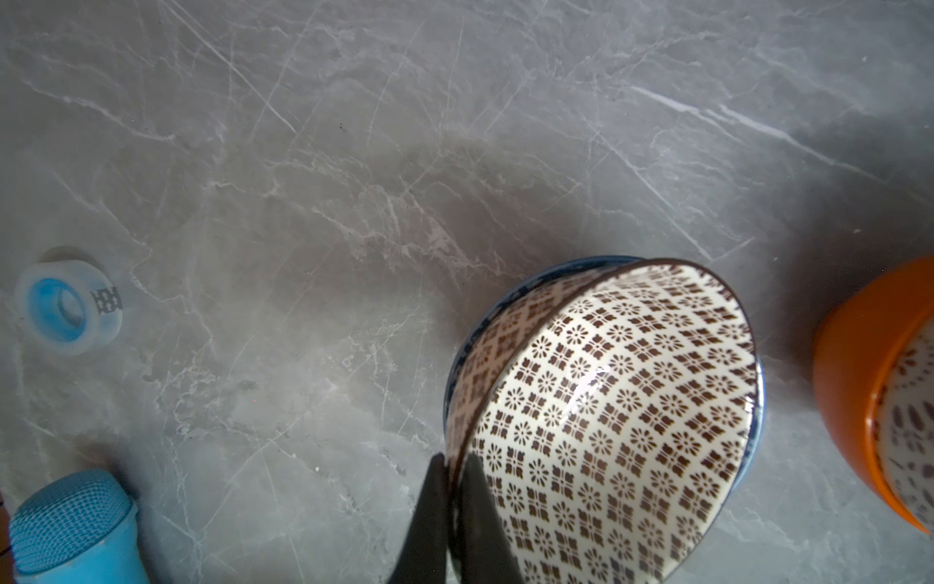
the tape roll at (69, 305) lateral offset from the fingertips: left 9 inches
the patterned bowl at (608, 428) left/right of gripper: right
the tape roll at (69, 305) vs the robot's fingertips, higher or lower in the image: higher
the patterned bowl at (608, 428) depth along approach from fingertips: 2 inches
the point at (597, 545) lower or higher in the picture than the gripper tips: lower
